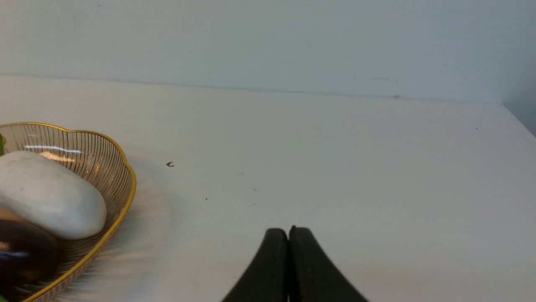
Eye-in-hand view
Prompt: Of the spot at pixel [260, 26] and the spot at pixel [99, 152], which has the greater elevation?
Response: spot at pixel [260, 26]

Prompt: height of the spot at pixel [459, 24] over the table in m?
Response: 0.113

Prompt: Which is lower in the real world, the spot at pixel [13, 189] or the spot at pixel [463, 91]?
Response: spot at pixel [463, 91]

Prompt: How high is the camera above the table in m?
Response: 0.244

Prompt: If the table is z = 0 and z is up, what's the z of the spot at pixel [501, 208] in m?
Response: 0.000

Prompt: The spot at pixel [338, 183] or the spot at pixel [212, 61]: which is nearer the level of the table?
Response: spot at pixel [338, 183]

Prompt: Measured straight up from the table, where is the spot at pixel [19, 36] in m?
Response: 0.060

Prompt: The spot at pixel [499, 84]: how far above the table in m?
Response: 0.031

